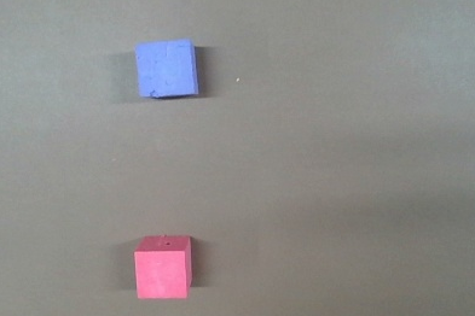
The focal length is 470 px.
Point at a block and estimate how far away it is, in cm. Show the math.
Position in the image: (161, 256)
Edge pixels: (162, 235), (164, 297)
Span in the image = √((164 - 162)² + (297 - 235)²) = 62 px
Real span ≈ 7.7 cm
Depth = focal length × real span / span in the image = 470 × 7.7 / 62 = 58.4 cm
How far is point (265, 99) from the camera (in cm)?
57.6
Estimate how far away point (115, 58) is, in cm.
57.1
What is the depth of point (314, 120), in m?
0.578
